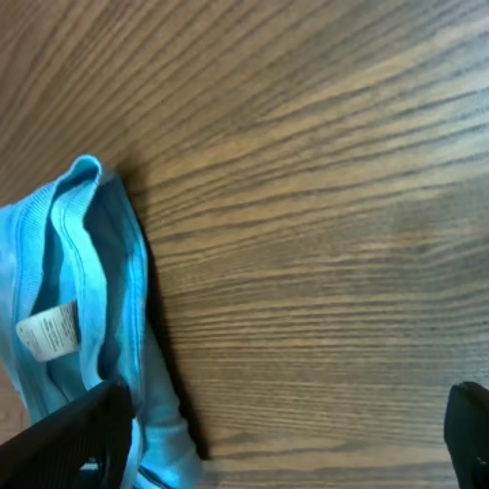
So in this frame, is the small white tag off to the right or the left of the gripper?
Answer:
left
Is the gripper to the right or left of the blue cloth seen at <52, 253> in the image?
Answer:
right
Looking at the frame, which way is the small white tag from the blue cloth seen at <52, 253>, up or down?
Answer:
down
